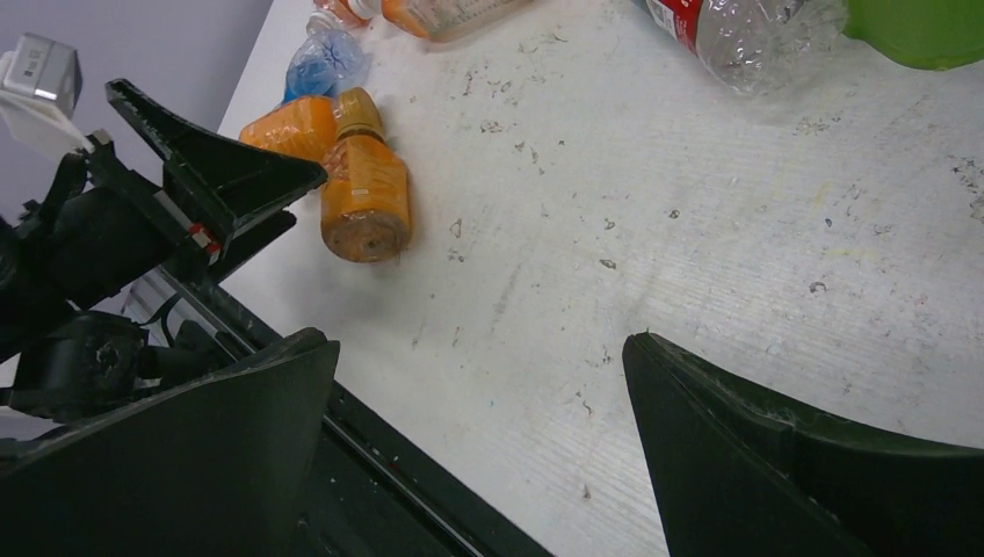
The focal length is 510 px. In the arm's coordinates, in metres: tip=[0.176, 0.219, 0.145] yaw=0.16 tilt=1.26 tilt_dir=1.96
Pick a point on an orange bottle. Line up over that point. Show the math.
Orange bottle: pixel (367, 188)
Spot straight below the gripper: (645, 382)
Gap right in the picture ≈ -0.166 m
Gap up in the picture ≈ 0.141 m
Picture right, in the arm's axes = (cos(yaw), sin(yaw)) = (cos(0.16), sin(0.16)) = (0.987, 0.159)
Picture up, in the arm's axes = (-sin(yaw), cos(yaw)) = (-0.159, 0.987)
Move = gap right × picture right + gap up × picture up = -0.166 × (0.987, 0.159) + 0.141 × (-0.159, 0.987) = (-0.186, 0.113) m
New position = tip + move = (0.176, 0.219) + (-0.186, 0.113) = (-0.010, 0.332) m
Distance to move = √((-0.186)² + 0.113²) = 0.218 m
Lined up to begin with (within 0.02 m)? 0.218 ≥ 0.02, so no
